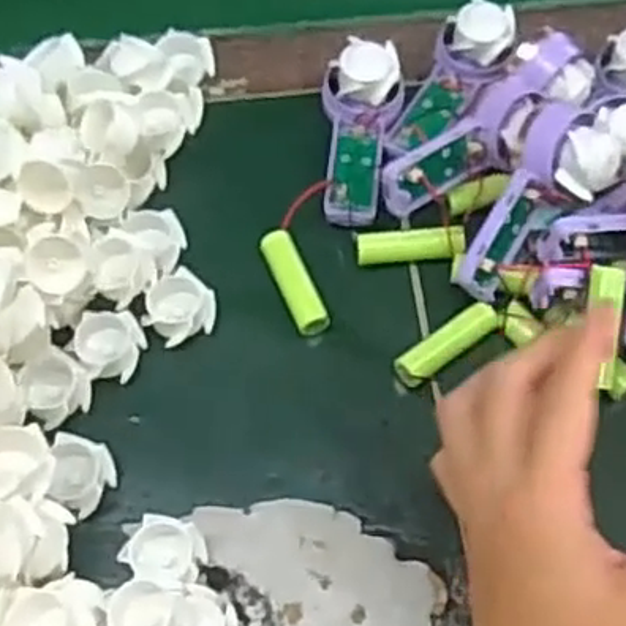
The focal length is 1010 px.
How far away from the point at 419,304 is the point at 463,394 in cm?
10.7

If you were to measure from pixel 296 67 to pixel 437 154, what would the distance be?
4.43 inches

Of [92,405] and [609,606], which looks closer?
[609,606]

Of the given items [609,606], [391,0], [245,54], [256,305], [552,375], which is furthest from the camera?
[391,0]

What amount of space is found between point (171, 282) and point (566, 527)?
21.2 cm

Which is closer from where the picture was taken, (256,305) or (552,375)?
(552,375)

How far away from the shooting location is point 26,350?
0.425 m

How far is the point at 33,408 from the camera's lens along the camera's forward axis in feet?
1.399

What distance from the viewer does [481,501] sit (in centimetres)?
34.1

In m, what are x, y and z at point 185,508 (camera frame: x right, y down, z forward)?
(-0.053, 0.081, 0.418)

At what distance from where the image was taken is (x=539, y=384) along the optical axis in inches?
13.52

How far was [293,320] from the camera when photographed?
44.7 centimetres

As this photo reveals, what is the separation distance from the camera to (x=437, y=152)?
0.454 meters

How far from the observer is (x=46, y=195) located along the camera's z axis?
0.429 meters

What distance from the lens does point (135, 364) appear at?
17.00 inches

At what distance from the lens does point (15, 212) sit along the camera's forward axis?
41.8 centimetres

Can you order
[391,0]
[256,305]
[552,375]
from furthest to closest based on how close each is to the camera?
[391,0], [256,305], [552,375]

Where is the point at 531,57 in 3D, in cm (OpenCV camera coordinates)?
(10.3, -11.9, 47.6)

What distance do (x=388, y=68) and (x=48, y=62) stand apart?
0.160m

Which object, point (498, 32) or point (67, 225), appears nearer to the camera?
point (67, 225)

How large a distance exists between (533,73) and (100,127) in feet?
0.663

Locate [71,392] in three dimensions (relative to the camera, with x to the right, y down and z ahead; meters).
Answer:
(-0.101, 0.033, 0.422)

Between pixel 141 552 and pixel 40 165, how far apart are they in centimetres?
16.4
